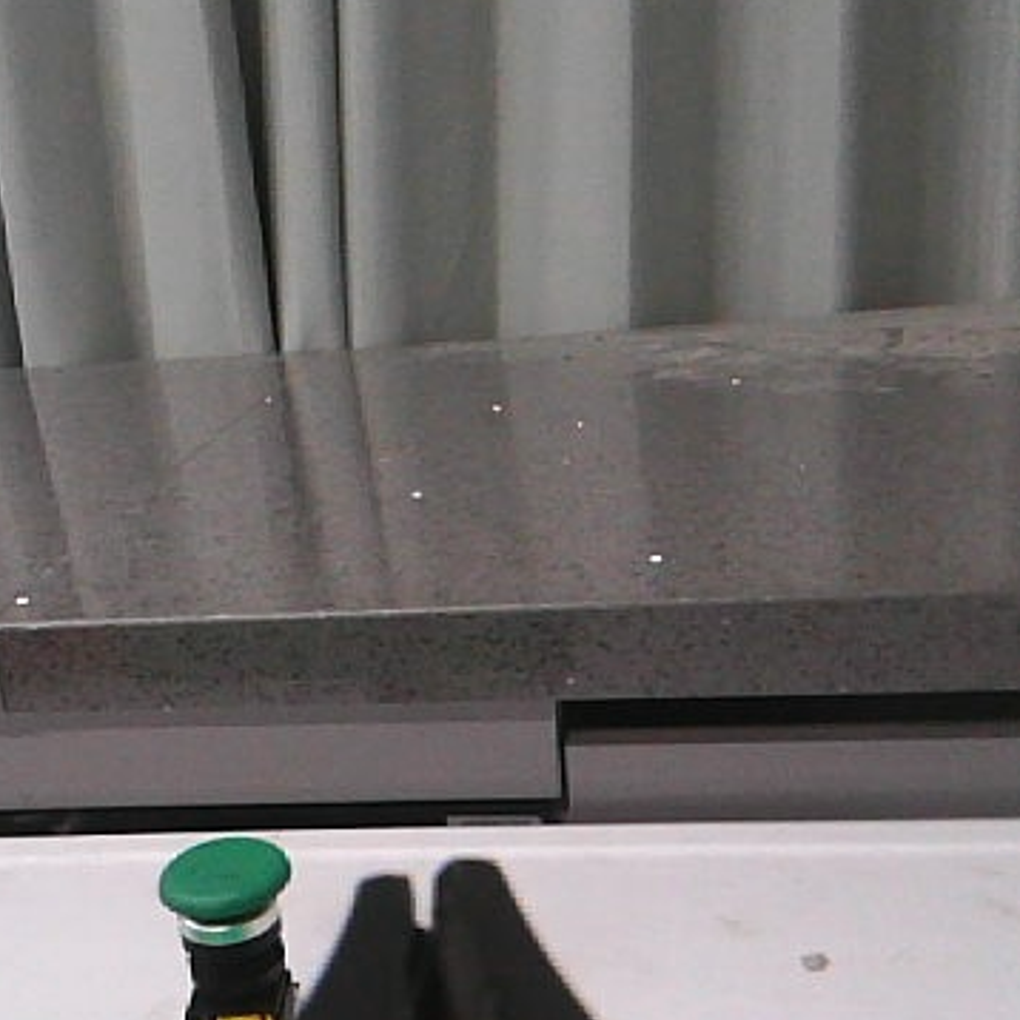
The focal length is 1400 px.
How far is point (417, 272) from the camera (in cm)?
103.4
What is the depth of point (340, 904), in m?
0.528
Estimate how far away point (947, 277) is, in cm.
104.6
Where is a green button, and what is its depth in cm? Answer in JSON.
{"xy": [217, 881], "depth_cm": 40.3}
